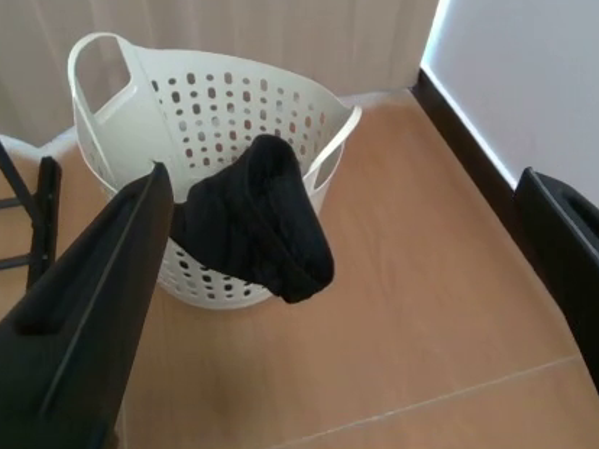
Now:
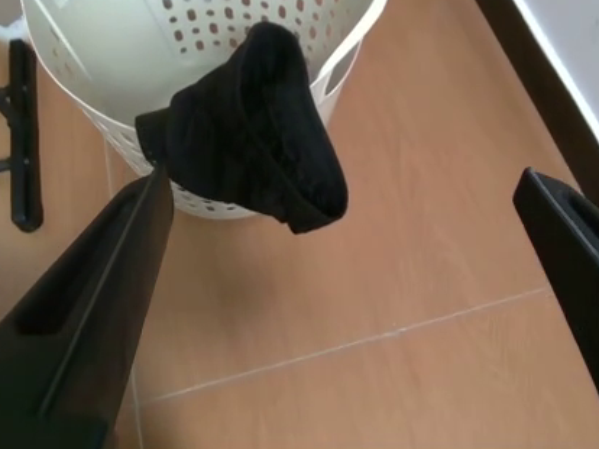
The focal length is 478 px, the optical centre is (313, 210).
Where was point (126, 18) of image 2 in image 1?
[148, 136]
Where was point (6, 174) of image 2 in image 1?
[24, 269]
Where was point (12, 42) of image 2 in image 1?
[43, 159]
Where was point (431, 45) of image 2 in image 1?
[404, 165]
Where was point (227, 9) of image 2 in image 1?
[232, 132]
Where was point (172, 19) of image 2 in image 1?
[185, 139]
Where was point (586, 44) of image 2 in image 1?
[530, 160]
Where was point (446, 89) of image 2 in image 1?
[418, 200]
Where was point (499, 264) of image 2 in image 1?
[476, 351]
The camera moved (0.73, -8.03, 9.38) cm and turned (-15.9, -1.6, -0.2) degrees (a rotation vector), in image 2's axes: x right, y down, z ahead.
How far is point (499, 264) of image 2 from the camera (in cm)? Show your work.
Match in image 1: (476, 351)
Lens distortion: small
With the camera's turn undone = (476, 351) rotated by (15.9, 1.6, 0.2) degrees = (484, 216)
Shift in y = 216 - 264 = -48 px
Pixels from centre = 216 - 210 = 6 px
Depth = (focal length * move down - pixels from centre * move ahead) / shift = (478 * (-8.03) - 6 * 9.38) / (-48) = (-3838.34 - 56.28) / (-48) = -3894.62 / (-48) = 81.1 cm
